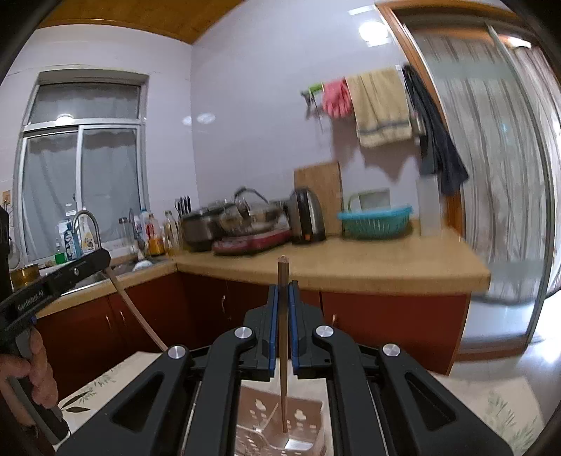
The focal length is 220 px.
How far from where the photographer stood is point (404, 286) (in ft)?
1.267

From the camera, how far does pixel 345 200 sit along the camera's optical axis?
0.993m

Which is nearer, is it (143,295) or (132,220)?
(143,295)

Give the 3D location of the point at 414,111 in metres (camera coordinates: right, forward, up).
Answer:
(0.549, 0.659, 0.523)

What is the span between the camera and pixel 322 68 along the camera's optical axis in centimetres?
89.8

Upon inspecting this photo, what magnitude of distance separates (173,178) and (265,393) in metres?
1.667

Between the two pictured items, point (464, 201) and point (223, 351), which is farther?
point (464, 201)

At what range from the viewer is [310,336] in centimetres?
7.8

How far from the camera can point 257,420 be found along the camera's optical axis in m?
0.241

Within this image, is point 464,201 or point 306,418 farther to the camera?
point 464,201

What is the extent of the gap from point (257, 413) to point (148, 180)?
1.597m

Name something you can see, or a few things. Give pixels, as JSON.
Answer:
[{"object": "leaf-print cloth", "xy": [498, 403]}, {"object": "sink", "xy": [90, 281]}]

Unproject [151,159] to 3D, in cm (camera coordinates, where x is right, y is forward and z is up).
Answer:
(-99.1, 133.5, 58.5)

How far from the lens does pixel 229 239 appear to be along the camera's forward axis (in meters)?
0.933

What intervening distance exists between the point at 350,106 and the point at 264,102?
0.600 m

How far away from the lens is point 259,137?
122.2cm

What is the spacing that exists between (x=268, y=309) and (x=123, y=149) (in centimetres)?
194.3

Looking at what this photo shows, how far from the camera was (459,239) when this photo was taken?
0.529 m
